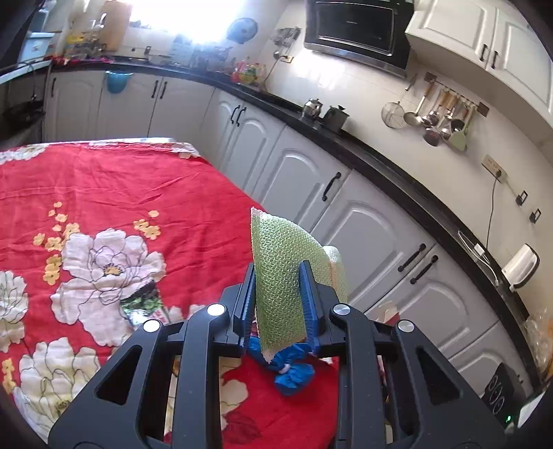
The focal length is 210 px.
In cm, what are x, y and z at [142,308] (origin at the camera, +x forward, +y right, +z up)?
(17.6, -13.9, -9.3)

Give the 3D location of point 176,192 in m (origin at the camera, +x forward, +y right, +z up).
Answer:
(0.374, -0.190, 0.052)

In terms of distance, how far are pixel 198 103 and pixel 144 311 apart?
1.534m

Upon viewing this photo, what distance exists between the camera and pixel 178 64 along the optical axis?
1317mm

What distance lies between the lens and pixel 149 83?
97.4cm

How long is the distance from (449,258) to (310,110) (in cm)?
105.2

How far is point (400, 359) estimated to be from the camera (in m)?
0.052

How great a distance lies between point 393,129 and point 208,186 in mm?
1130

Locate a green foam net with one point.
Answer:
[278, 277]

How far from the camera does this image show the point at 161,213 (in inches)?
12.56

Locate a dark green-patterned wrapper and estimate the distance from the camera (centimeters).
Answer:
[143, 299], 18.4 centimeters

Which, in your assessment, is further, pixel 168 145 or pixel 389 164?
pixel 389 164

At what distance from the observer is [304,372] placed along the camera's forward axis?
194 millimetres

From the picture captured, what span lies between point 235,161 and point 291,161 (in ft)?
1.418

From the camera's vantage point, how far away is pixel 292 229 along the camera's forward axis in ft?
0.435

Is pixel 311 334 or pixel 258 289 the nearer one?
pixel 311 334

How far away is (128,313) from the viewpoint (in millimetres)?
166

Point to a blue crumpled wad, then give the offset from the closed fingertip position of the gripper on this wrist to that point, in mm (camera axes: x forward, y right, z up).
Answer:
[294,369], offset (65, 21, -132)

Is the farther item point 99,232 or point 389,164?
point 389,164

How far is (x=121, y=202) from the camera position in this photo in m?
0.288
